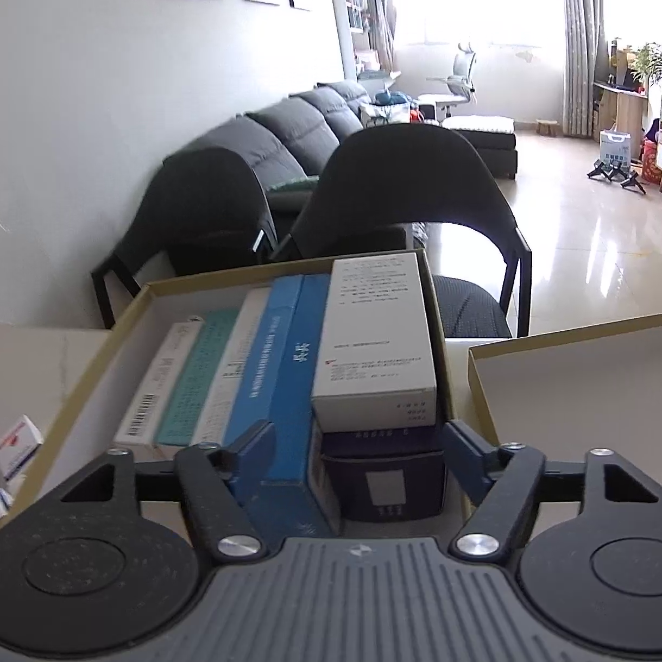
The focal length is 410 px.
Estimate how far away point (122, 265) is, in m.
0.993
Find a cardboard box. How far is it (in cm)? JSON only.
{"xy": [375, 378], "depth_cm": 20.4}
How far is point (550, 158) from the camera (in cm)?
301.9
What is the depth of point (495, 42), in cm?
324.5
